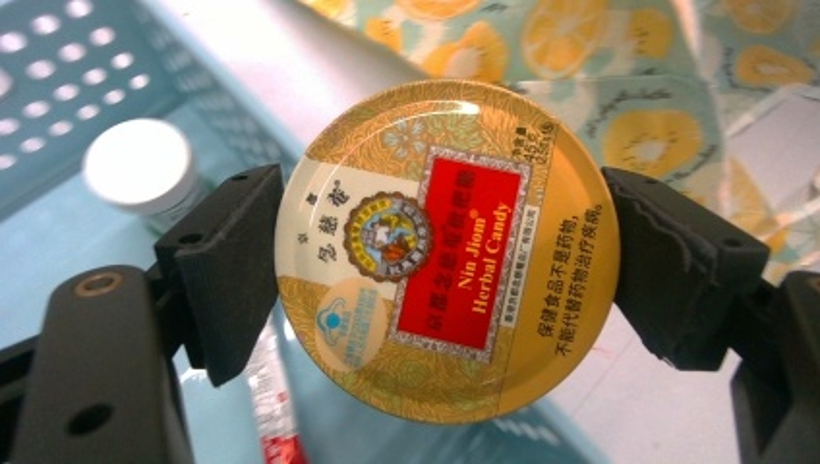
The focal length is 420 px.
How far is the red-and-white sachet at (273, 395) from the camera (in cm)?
17.7
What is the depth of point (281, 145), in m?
0.159
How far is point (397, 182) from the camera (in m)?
0.080
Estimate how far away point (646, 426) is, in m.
0.218
